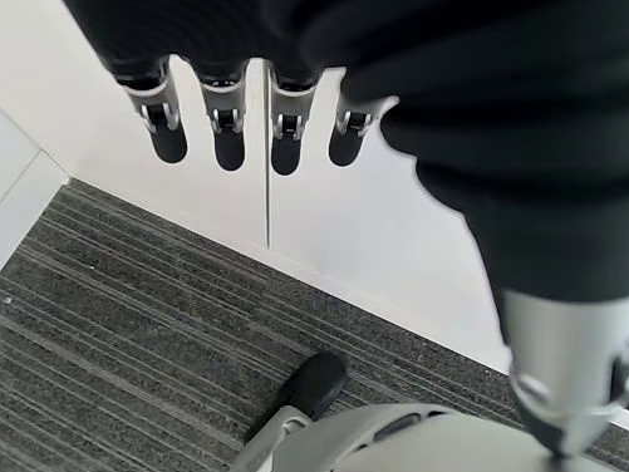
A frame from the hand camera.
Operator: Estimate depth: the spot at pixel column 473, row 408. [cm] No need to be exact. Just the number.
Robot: 58
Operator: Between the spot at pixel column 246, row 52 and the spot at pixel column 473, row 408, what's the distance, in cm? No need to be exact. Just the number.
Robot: 63
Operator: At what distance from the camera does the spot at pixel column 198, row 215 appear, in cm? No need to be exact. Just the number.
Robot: 62
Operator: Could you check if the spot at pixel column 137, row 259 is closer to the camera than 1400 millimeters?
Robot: Yes.
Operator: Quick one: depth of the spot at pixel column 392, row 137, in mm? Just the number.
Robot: 63
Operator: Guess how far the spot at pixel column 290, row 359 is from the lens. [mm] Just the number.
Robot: 633
